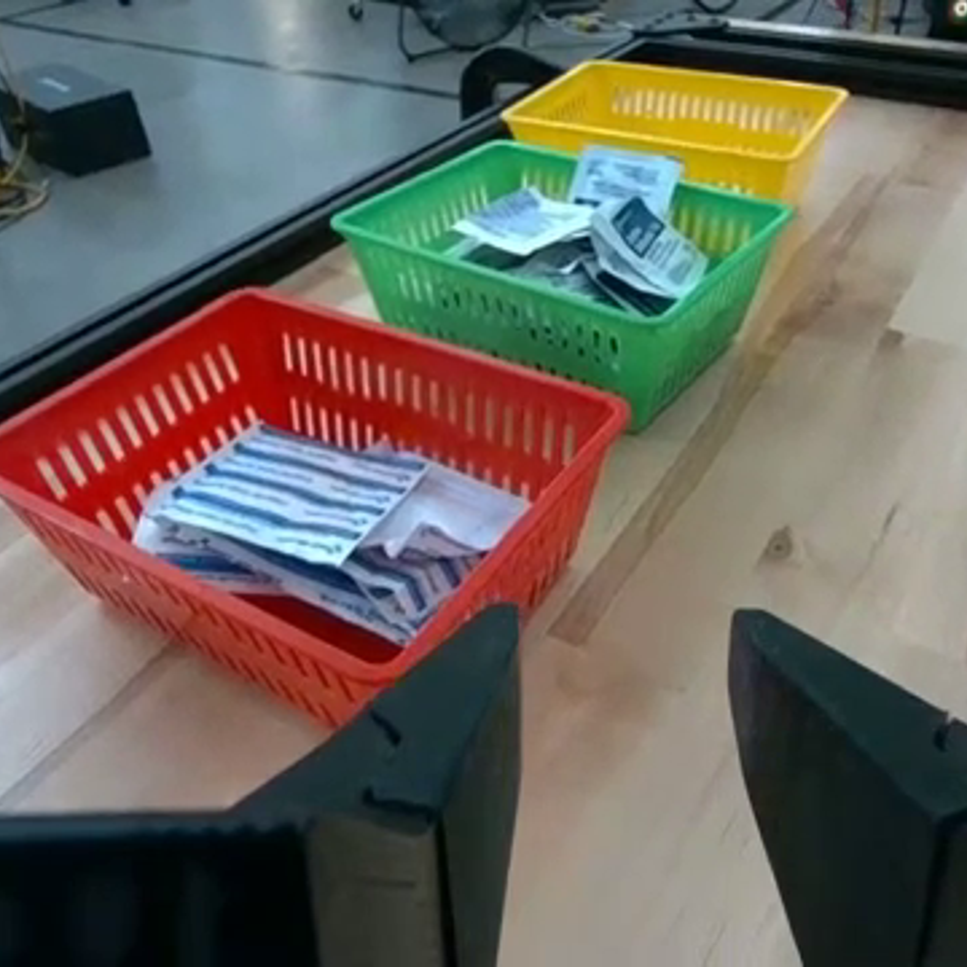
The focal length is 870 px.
Operator: The red basket near [272, 361] would fall on which page of a book spread, left or right, if the image is printed as-is?
Robot: left
Operator: Would shoving the red basket near [272, 361] leftward bring it closer to the middle of the picture?
Robot: no
